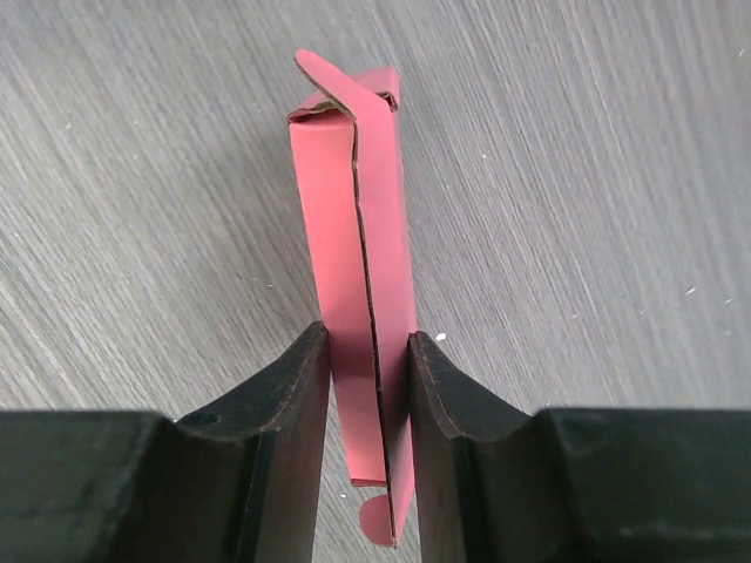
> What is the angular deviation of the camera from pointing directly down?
18°
